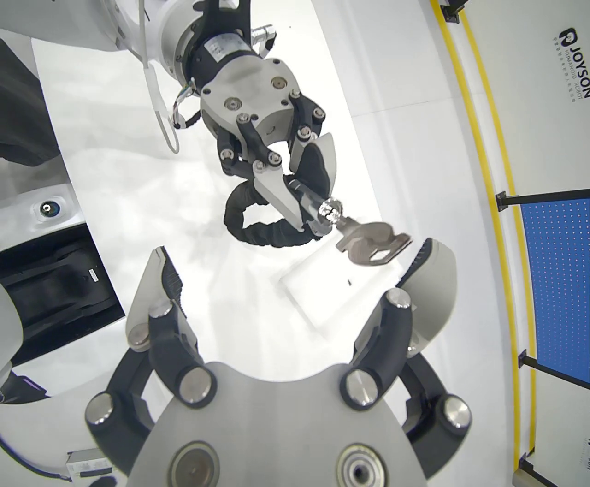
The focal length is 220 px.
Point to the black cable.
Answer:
(263, 232)

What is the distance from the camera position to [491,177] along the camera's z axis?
1620 millimetres

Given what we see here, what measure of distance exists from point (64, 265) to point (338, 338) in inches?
31.99

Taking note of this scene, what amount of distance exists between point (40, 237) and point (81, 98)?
17.20 inches

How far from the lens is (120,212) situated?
0.398 m

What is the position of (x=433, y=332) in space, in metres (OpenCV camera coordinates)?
(0.051, 0.033, 0.071)

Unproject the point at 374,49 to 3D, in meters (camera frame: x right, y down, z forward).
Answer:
(0.568, -1.142, 1.276)

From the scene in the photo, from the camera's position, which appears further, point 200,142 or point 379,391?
point 200,142

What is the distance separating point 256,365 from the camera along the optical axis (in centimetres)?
47.1

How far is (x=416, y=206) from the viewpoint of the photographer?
4.537 ft

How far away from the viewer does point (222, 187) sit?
0.447m

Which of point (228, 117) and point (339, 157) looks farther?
point (339, 157)

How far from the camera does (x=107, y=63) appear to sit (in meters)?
0.384

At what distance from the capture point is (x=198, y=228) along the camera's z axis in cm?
43.6

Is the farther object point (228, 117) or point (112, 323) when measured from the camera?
point (112, 323)

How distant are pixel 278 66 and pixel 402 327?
19.2 centimetres

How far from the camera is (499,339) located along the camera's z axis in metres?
1.703

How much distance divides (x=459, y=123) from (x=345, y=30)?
1046 mm
